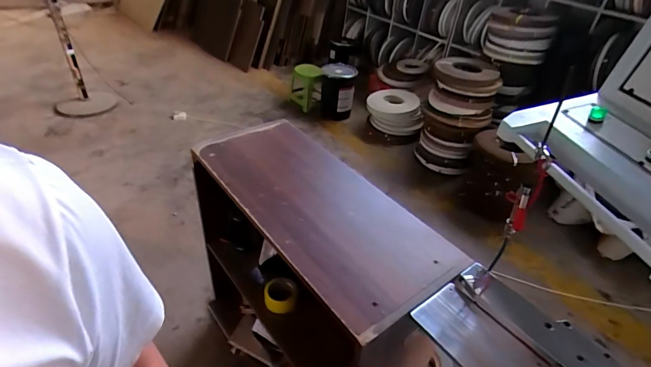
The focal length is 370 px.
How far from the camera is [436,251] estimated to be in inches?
33.77

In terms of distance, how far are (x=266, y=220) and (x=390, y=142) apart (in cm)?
201.9

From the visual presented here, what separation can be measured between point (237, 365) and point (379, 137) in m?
1.876

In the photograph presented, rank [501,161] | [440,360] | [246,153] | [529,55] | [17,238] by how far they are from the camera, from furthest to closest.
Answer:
[529,55] > [501,161] > [440,360] > [246,153] > [17,238]

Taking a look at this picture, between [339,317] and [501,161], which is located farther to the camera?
[501,161]

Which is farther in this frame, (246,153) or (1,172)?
(246,153)

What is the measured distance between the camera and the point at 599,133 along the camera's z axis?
766 mm

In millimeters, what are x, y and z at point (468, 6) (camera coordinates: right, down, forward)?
(940, -1164, 2461)

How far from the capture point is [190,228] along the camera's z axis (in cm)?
207.2

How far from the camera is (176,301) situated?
1658 mm

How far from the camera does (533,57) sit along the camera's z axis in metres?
2.261

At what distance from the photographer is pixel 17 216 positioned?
20.1cm

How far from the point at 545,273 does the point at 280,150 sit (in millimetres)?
1652

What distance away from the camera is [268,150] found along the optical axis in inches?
46.50

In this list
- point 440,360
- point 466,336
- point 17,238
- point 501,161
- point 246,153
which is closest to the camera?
point 17,238

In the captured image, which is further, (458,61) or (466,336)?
(458,61)

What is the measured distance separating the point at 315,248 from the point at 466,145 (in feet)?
5.925

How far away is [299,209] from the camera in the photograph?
0.939 metres

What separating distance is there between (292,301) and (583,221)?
192.3 centimetres

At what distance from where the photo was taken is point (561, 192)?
227.5 centimetres

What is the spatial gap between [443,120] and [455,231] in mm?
698

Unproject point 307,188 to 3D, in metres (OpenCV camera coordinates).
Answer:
(-0.050, 0.013, 1.060)

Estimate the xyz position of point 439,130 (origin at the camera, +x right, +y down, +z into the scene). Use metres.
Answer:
(0.731, -0.338, 2.404)
